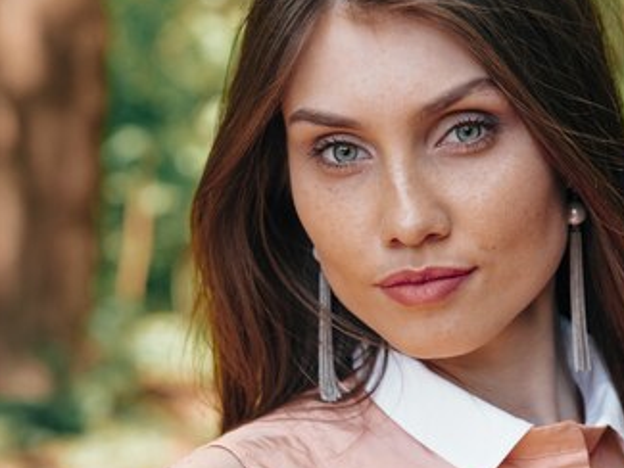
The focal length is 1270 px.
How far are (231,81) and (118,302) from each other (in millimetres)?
6176

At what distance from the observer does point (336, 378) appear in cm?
158

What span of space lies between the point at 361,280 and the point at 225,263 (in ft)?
0.89

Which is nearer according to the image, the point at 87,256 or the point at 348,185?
the point at 348,185

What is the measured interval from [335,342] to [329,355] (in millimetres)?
67

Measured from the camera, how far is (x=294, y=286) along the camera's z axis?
1647 millimetres

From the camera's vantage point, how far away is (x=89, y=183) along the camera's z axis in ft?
21.9

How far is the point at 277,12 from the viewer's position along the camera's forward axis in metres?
1.45

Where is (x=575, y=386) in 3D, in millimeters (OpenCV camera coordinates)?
(360, 209, 1753)

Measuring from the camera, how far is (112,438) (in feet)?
20.7

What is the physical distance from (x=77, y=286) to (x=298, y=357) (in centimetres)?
524

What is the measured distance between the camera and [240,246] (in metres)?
1.64

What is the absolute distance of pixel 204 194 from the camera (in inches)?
63.8

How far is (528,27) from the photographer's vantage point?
1442 millimetres

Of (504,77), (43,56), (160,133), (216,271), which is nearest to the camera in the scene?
(504,77)

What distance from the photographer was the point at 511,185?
143 centimetres

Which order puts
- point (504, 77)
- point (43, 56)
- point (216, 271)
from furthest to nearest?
point (43, 56) → point (216, 271) → point (504, 77)

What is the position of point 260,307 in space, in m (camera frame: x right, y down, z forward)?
(-0.07, 0.10, 1.63)

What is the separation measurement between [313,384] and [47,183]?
516 centimetres

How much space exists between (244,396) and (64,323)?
5180mm

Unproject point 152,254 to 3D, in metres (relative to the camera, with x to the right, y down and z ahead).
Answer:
(-1.08, 0.14, 8.57)

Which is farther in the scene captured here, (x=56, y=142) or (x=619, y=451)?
(x=56, y=142)
